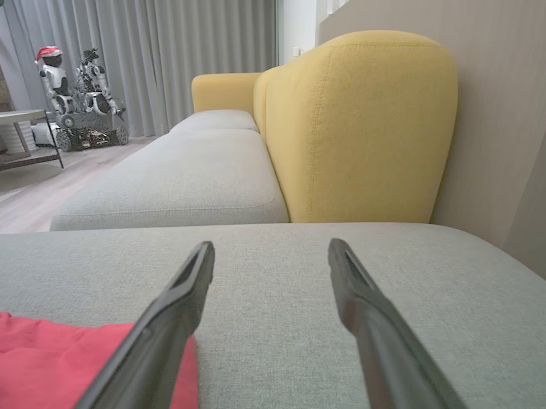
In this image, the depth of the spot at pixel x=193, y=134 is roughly 53.0 in.
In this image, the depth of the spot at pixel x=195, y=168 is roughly 31.8 in.
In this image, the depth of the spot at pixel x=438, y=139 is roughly 22.3 in.
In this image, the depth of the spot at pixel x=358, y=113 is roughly 21.1 in.
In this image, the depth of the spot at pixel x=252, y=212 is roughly 25.8 in.
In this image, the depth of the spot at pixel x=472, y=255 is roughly 15.5 in.
